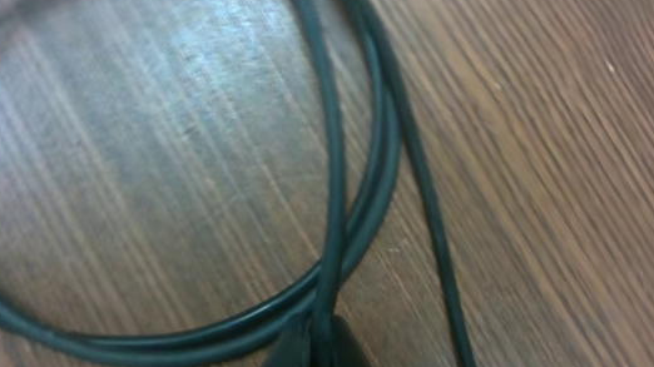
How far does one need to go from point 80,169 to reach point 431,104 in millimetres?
91

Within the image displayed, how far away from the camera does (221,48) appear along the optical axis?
106mm

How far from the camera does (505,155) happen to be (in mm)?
109

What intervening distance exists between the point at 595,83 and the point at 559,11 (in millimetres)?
23

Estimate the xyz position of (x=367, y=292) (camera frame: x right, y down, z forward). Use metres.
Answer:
(0.010, 0.027, 0.102)

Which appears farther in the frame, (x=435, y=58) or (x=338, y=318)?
(x=435, y=58)

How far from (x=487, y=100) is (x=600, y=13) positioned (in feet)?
0.142

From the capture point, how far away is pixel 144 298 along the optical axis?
0.319 ft

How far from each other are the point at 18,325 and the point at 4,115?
5.2 centimetres

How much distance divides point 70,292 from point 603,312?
0.134 meters

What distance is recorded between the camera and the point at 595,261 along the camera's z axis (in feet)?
0.352

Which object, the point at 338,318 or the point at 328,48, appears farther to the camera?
the point at 328,48

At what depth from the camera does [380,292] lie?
10.2cm

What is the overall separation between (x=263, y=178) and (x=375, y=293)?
0.040 meters

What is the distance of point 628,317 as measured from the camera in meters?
0.106

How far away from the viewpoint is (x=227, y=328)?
0.318 feet

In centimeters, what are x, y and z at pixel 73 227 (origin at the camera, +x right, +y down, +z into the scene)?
(-6.2, 1.1, 9.8)

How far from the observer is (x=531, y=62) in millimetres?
113

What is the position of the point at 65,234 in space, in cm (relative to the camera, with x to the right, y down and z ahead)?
(-6.4, 1.3, 9.7)

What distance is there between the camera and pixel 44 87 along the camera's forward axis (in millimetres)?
101
